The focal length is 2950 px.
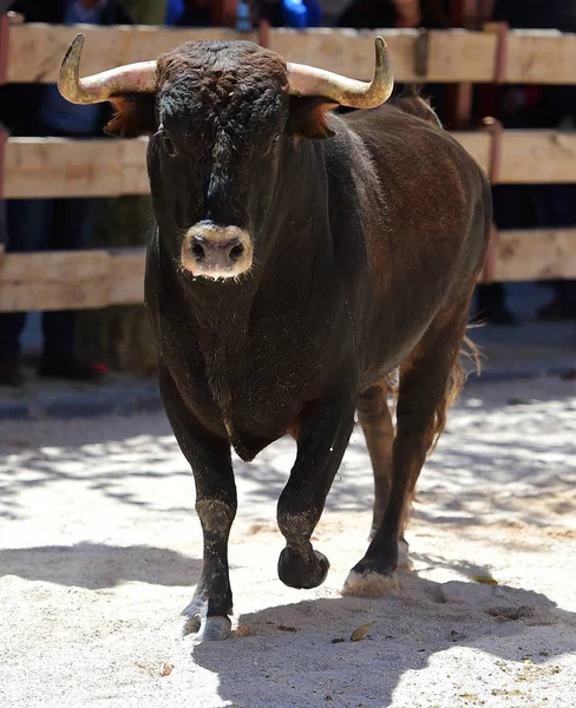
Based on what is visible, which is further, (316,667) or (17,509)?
(17,509)

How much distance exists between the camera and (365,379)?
991 centimetres

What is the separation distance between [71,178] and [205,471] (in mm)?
7245

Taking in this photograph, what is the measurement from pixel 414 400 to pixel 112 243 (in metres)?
6.79

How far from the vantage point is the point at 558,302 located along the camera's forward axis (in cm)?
2220

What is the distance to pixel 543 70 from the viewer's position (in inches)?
762

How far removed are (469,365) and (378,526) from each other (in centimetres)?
826

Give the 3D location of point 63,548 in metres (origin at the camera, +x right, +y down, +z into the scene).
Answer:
(-0.87, 0.75, 11.45)

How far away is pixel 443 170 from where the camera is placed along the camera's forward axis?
1134 centimetres

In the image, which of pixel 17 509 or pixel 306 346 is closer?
pixel 306 346

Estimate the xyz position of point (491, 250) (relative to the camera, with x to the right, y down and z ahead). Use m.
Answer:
(1.32, -0.67, 19.12)

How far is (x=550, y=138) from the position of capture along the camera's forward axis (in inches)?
763

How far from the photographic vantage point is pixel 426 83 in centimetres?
1920

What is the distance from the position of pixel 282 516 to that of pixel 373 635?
60 cm

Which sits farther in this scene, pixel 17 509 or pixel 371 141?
pixel 17 509

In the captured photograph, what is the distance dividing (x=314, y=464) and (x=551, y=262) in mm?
10845

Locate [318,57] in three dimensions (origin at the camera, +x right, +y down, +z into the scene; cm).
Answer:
(18, -178, 1766)

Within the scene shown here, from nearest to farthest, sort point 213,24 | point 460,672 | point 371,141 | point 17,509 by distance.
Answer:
point 460,672 < point 371,141 < point 17,509 < point 213,24

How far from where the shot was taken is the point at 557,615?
389 inches

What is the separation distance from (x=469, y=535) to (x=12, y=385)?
515 centimetres

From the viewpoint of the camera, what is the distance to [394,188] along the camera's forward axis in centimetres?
1053

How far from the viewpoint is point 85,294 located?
658 inches

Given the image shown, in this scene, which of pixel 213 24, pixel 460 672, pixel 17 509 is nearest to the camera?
pixel 460 672
